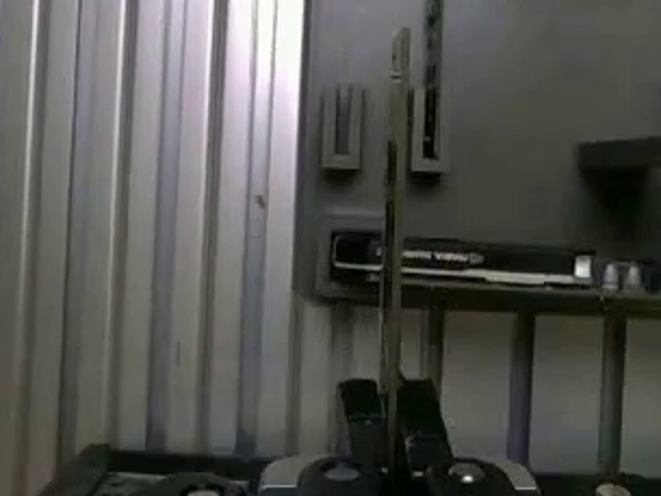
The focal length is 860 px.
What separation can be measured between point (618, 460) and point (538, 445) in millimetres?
35

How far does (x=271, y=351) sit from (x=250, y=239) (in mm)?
50

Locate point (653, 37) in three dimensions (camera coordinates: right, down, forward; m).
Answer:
(0.138, -0.090, 0.358)

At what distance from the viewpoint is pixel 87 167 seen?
0.38 meters

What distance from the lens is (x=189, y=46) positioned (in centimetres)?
37.0

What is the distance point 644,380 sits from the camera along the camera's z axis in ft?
1.23

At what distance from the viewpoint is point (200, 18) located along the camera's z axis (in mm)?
369

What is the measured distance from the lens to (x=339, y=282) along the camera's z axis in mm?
334

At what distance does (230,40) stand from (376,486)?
289 millimetres

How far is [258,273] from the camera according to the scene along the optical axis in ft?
1.24

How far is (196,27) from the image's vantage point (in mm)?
370

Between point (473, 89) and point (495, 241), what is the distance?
0.07m

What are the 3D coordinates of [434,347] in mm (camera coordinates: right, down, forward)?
(45, 43, 379)

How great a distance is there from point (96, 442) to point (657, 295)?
242 millimetres

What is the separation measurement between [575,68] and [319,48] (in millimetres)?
110

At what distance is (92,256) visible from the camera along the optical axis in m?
0.38

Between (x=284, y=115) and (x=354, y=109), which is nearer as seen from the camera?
(x=354, y=109)

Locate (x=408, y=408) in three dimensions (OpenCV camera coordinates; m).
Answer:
(0.013, 0.026, 0.146)

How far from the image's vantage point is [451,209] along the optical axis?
1.198ft

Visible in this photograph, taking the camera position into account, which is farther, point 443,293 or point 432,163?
point 443,293

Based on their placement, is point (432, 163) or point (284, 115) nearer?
point (432, 163)
